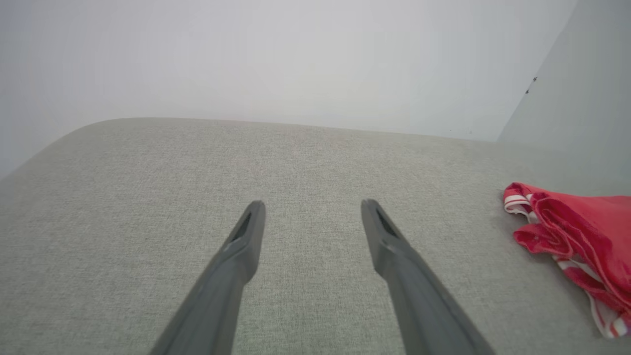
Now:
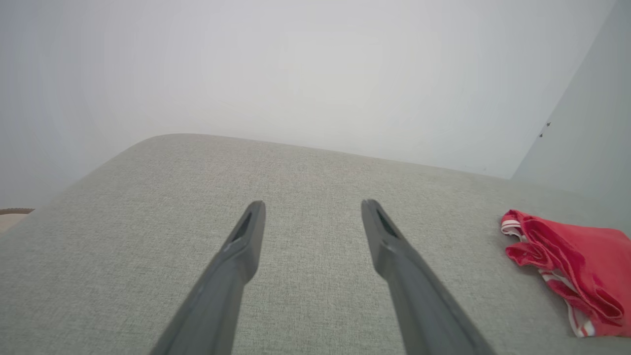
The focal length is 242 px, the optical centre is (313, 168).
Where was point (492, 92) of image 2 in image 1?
[479, 46]
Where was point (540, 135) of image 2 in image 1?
[526, 91]
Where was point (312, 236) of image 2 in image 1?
[278, 248]
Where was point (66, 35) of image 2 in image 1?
out of view
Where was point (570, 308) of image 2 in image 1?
[592, 301]
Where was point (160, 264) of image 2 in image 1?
[62, 317]
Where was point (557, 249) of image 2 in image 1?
[576, 232]
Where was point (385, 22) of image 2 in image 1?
out of view
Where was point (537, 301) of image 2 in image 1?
[556, 297]
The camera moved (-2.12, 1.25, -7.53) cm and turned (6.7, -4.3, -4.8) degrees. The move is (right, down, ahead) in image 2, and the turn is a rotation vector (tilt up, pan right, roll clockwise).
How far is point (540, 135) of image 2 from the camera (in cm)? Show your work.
Match in image 1: (526, 91)
Lens distortion: too large to triangulate
Depth ≈ 70.4 cm
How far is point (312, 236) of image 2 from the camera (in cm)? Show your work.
Match in image 1: (278, 248)
Lens distortion: small
With the camera's turn undone = (278, 248) rotated by (-6.7, 4.3, 4.8) degrees = (287, 277)
Parallax in y = 277 − 236 = 41 px
Pixels from centre = 277 − 168 = 109 px
Depth = (focal length × move down − pixels from centre × move ahead) ÷ parallax = (242 × 1.25 − 109 × (-7.53)) ÷ 41 = (302.5 − (-820.77)) ÷ 41 = 1123.27 ÷ 41 = 27.4 cm
